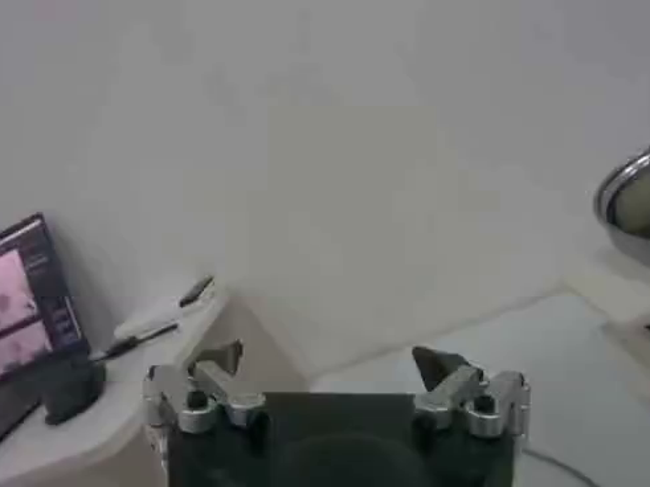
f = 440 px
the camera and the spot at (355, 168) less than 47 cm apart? No.
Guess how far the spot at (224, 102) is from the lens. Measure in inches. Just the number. 24.5
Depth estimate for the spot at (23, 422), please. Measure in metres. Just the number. 0.526
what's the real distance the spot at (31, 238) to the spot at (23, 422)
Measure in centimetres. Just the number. 30.4
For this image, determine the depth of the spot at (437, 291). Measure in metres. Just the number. 0.671
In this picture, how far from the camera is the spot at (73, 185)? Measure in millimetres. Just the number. 685
